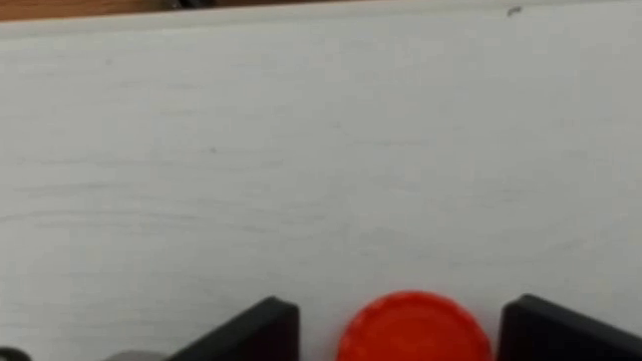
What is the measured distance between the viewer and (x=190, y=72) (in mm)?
159

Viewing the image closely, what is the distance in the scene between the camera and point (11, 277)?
14.7 cm

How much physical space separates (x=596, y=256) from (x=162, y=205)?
0.093 m

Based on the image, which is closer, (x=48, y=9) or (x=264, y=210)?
(x=264, y=210)

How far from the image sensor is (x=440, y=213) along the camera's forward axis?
159 mm

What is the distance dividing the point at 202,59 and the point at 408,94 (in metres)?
0.046

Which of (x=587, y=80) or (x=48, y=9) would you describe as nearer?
(x=587, y=80)

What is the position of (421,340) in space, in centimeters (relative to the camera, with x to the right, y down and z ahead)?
(2.0, 3.3, 15.0)

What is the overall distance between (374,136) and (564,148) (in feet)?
0.135

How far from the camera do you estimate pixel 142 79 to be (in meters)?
0.157

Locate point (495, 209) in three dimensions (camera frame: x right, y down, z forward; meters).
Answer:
(0.037, 0.006, 0.160)

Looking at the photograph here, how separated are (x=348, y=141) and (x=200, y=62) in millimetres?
37

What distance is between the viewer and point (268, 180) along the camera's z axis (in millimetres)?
156

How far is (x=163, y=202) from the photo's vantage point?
0.502ft

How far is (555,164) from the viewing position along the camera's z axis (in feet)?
0.537

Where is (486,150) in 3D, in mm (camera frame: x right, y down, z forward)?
(35, -6, 163)

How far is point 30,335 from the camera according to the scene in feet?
0.476

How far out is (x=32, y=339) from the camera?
0.476 feet

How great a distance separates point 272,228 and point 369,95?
36 mm

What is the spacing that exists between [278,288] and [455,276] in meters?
0.037
